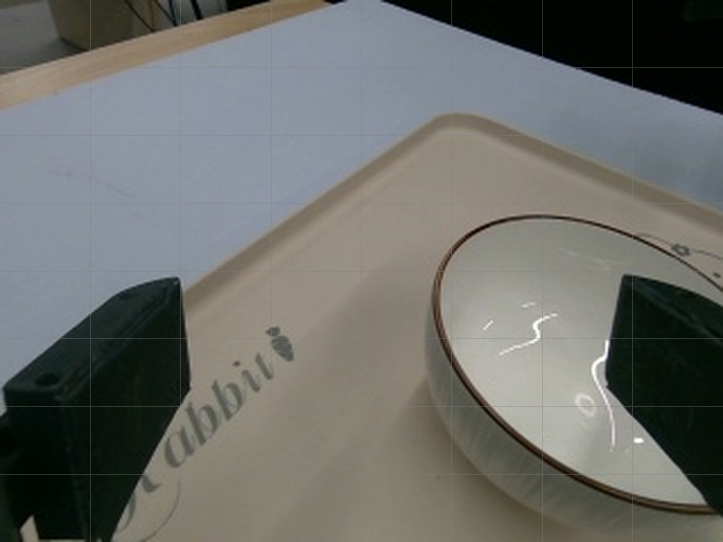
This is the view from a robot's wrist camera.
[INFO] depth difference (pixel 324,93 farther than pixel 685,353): 32.1 centimetres.
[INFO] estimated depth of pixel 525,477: 13.9 centimetres.
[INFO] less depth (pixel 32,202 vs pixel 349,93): Pixel 32,202.
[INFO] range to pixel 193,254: 25.4 centimetres.
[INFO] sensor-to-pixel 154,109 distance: 34.9 centimetres.
